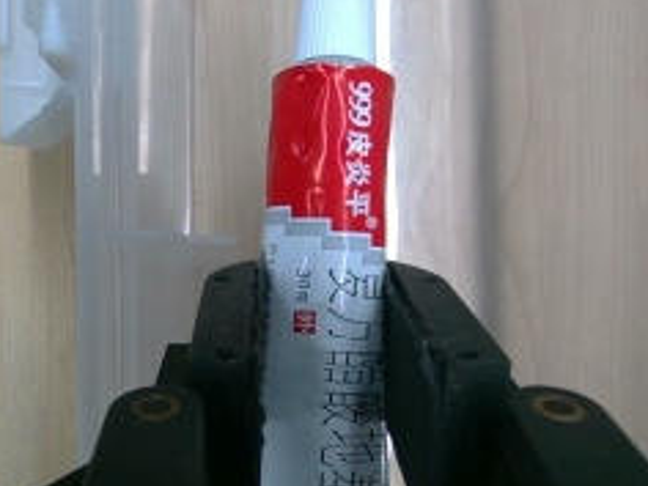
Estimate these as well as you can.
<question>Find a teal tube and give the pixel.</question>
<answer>Not in view</answer>
<question>Locate the red-and-white tube with one point.</question>
<answer>[325, 204]</answer>
